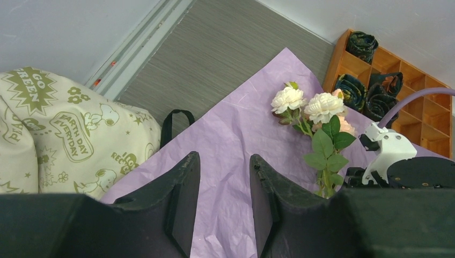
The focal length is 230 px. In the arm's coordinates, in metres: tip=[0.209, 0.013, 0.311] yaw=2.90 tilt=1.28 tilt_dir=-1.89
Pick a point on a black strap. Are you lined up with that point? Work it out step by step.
Black strap: pixel (166, 131)
Going straight down, the gripper lands at: (182, 202)
Gap right in the picture ≈ -0.041 m
Gap up in the picture ≈ 0.116 m
Picture right, in the arm's axes = (cos(yaw), sin(yaw)) = (cos(2.90), sin(2.90)) = (-0.971, 0.239)
Picture up, in the arm's axes = (-sin(yaw), cos(yaw)) = (-0.239, -0.971)
Move = gap right × picture right + gap up × picture up = -0.041 × (-0.971, 0.239) + 0.116 × (-0.239, -0.971) = (0.012, -0.122) m
Goal = tip + move = (0.209, 0.013) + (0.012, -0.122) = (0.221, -0.109) m
Distance to move = √(0.012² + (-0.122)²) = 0.123 m
Lined up (within 0.02 m)? 0.123 ≥ 0.02, so no
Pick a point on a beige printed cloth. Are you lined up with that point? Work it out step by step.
Beige printed cloth: pixel (78, 139)
Going straight down, the gripper lands at: (182, 202)
Gap right in the picture ≈ -0.153 m
Gap up in the picture ≈ 0.066 m
Picture right, in the arm's axes = (cos(yaw), sin(yaw)) = (cos(2.90), sin(2.90)) = (-0.971, 0.239)
Picture up, in the arm's axes = (-sin(yaw), cos(yaw)) = (-0.239, -0.971)
Move = gap right × picture right + gap up × picture up = -0.153 × (-0.971, 0.239) + 0.066 × (-0.239, -0.971) = (0.133, -0.101) m
Goal = tip + move = (0.209, 0.013) + (0.133, -0.101) = (0.342, -0.088) m
Distance to move = √(0.133² + (-0.101)²) = 0.167 m
Lined up (within 0.02 m)? 0.167 ≥ 0.02, so no
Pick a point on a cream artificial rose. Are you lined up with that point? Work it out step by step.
Cream artificial rose: pixel (326, 105)
Going straight down, the gripper lands at: (182, 202)
Gap right in the picture ≈ 0.241 m
Gap up in the picture ≈ 0.168 m
Picture right, in the arm's axes = (cos(yaw), sin(yaw)) = (cos(2.90), sin(2.90)) = (-0.971, 0.239)
Picture up, in the arm's axes = (-sin(yaw), cos(yaw)) = (-0.239, -0.971)
Move = gap right × picture right + gap up × picture up = 0.241 × (-0.971, 0.239) + 0.168 × (-0.239, -0.971) = (-0.274, -0.106) m
Goal = tip + move = (0.209, 0.013) + (-0.274, -0.106) = (-0.065, -0.093) m
Distance to move = √((-0.274)² + (-0.106)²) = 0.294 m
Lined up (within 0.02 m)? 0.294 ≥ 0.02, so no
